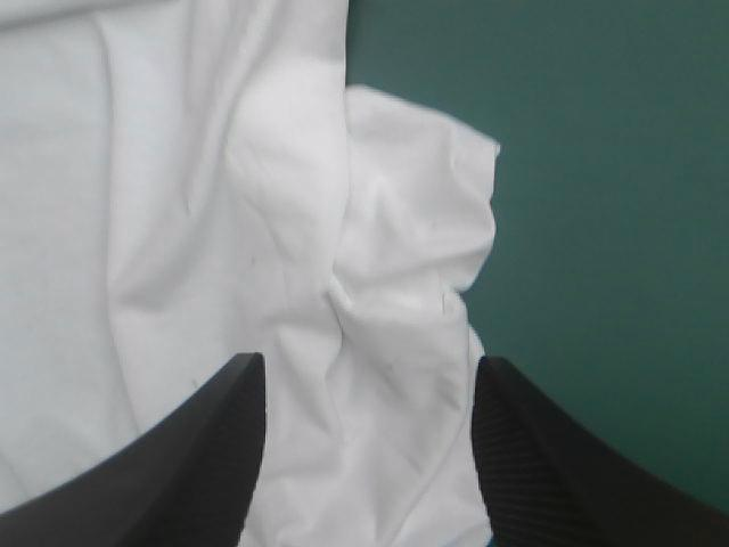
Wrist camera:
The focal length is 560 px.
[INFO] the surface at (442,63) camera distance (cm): 30.6
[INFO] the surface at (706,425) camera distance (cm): 30.0
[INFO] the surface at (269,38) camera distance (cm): 30.6
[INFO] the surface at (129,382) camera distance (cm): 29.5
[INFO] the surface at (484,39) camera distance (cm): 30.6
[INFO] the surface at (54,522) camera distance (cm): 6.2
